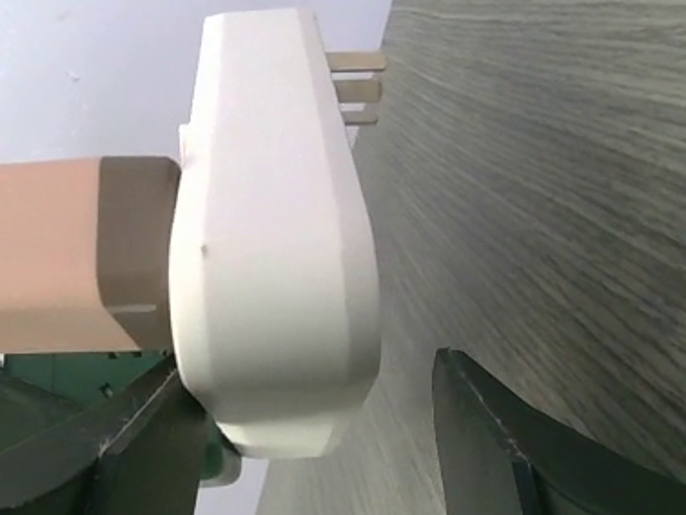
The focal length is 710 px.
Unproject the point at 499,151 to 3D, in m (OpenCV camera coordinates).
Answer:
(0.043, -0.029, 0.198)

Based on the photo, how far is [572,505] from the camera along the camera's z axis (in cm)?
6.7

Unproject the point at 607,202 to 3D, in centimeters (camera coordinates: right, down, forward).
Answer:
(5.3, -1.1, 14.3)

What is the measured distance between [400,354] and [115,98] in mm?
262

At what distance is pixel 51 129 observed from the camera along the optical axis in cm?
41.8

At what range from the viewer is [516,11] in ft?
0.676

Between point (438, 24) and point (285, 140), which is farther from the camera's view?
point (438, 24)

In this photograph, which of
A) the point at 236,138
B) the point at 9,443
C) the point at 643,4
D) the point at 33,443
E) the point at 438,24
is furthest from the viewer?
the point at 438,24

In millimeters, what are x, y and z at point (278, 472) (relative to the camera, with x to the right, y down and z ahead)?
(-38, 126, 411)

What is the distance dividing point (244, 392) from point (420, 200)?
0.165 m

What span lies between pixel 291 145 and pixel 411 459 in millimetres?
131

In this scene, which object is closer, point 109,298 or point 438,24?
point 109,298

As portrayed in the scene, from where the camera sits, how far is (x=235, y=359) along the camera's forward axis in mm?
99

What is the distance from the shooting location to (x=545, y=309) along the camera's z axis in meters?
0.158

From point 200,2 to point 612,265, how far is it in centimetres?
33.2

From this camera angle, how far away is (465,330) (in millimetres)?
197

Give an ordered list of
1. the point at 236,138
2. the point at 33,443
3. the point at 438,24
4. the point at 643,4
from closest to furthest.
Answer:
the point at 33,443
the point at 236,138
the point at 643,4
the point at 438,24

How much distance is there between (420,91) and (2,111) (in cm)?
26.2

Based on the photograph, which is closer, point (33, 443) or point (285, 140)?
point (33, 443)

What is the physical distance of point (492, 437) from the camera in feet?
0.316

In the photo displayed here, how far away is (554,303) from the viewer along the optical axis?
154 mm

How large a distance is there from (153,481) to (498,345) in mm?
100

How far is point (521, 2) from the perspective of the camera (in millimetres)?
203
